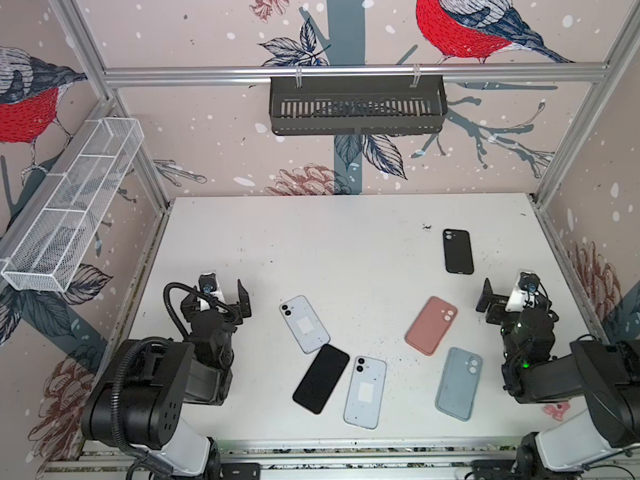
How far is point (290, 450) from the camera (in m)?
0.81
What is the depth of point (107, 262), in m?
1.01
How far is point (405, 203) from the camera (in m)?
1.23
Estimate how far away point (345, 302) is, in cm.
100.4
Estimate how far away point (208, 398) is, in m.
0.66
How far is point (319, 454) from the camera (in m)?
0.81
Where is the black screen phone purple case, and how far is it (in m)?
(316, 386), 0.878 m
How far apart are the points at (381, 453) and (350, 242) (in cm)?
53.1
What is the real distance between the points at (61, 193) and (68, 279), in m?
0.20
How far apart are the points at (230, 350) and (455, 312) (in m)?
0.55
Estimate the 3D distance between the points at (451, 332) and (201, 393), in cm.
59.8
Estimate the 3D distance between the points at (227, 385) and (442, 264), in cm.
63.7
